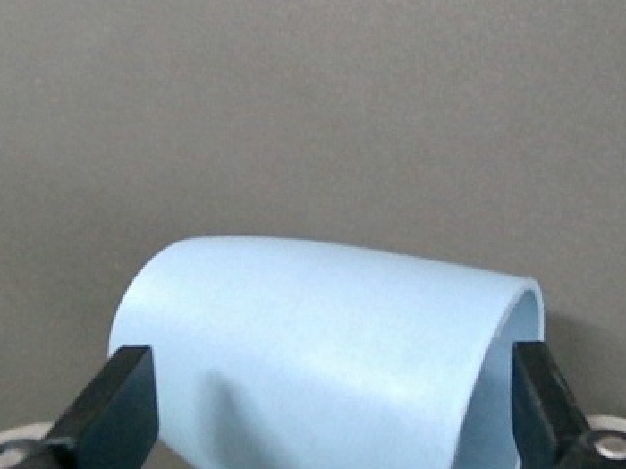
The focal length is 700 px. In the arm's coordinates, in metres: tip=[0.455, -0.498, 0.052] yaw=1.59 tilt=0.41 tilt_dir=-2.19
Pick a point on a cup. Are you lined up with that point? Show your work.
Cup: at (331, 376)
Where the gripper would land: (335, 395)
Error right in the picture ≈ 0.009 m
Error up in the picture ≈ 0.009 m
Picture right, in the arm's axes = (cos(yaw), sin(yaw)) = (cos(1.59), sin(1.59)) = (-0.019, 1.000)
Picture up, in the arm's axes = (-sin(yaw), cos(yaw)) = (-1.000, -0.019)
Move = error right × picture right + error up × picture up = 0.009 × (-0.019, 1.000) + 0.009 × (-1.000, -0.019) = (-0.009, 0.009) m
New position = tip + move = (0.455, -0.498) + (-0.009, 0.009) = (0.446, -0.489) m
Length of the move = √((-0.009)² + 0.009²) = 0.013 m
Lined up (within 0.02 m)? 0.013 < 0.02, so yes
